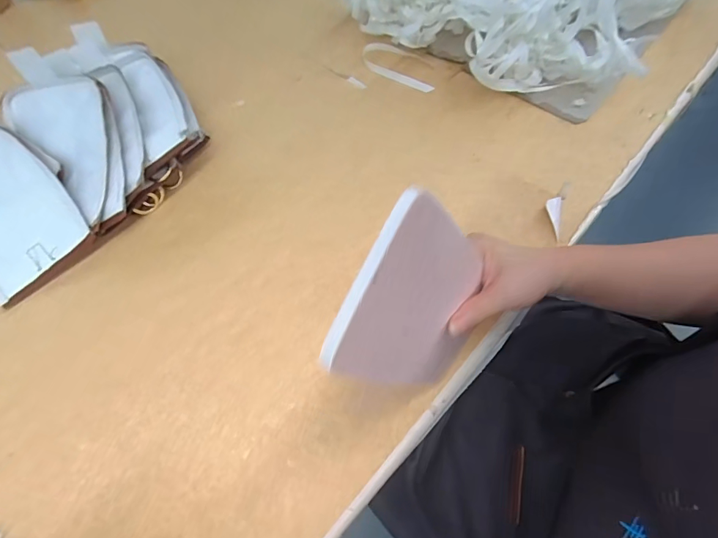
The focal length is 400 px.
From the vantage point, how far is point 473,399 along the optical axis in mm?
449

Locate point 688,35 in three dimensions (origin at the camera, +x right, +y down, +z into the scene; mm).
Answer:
(405, -286, 495)

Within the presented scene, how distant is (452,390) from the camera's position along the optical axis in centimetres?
35.9

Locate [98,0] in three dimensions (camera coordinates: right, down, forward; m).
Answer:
(-0.407, -0.420, 0.630)

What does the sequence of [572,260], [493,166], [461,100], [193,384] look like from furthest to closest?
[461,100], [493,166], [193,384], [572,260]

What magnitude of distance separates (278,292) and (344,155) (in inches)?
7.29

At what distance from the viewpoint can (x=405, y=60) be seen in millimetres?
529

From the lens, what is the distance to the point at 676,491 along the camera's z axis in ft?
0.646

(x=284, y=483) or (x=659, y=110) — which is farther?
(x=659, y=110)

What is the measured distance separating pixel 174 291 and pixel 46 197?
0.592ft

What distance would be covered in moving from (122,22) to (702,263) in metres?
0.809

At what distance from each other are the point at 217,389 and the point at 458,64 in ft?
1.580

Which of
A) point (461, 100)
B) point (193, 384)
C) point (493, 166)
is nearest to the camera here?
point (193, 384)

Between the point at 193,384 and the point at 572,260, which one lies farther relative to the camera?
the point at 193,384

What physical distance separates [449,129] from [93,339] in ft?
1.488

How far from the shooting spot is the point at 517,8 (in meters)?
0.421

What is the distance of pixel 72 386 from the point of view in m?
0.383

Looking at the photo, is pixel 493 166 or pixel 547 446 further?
pixel 493 166

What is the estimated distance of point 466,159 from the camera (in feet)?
1.525

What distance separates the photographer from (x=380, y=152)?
0.481 metres

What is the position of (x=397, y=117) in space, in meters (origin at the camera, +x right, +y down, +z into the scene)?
(0.047, -0.188, 0.501)

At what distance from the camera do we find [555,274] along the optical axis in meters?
0.322

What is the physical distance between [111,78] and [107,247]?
0.196 meters
